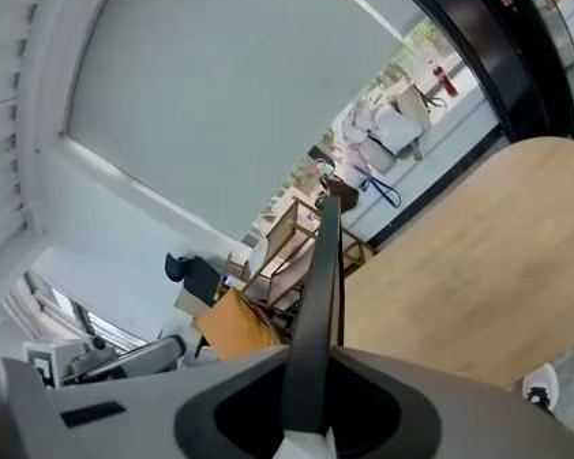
Range to the surface at <182, 249>?
1) 151cm
2) 257cm
1
At what distance from the camera does the surface at <371, 290> appear?
1) 60cm
2) 113cm
1
From this vantage point, how far off is the surface at <391, 339>?
1) 20cm
2) 4cm
3) 9cm
4) 44cm
4
i need the depth for the surface at <210, 263>
1) 288cm
2) 155cm
2
What's the camera's distance to the surface at <207, 150>?
1) 131cm
2) 271cm
1
